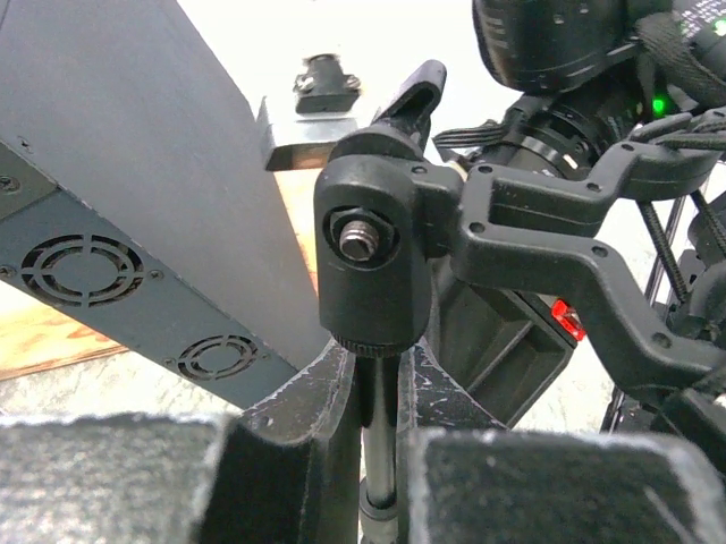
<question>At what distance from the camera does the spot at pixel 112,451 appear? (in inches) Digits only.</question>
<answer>1.4</answer>
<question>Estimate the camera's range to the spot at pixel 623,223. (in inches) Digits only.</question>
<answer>19.9</answer>
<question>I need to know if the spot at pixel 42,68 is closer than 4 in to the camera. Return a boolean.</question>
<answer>false</answer>
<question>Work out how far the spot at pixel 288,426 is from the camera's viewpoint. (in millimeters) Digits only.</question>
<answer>74</answer>
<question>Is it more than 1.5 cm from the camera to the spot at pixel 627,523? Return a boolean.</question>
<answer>true</answer>
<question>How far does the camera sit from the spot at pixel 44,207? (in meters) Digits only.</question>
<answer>0.161</answer>
